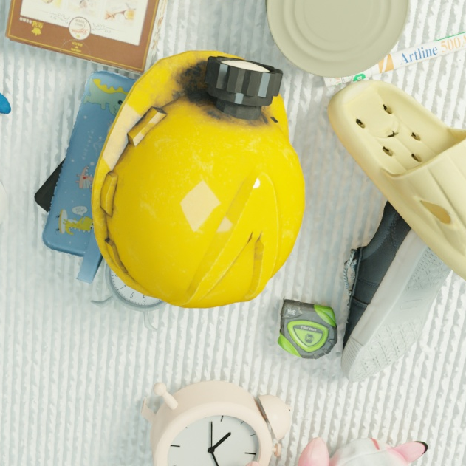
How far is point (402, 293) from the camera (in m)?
0.645
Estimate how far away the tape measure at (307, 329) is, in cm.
73.4
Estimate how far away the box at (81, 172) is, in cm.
68.4
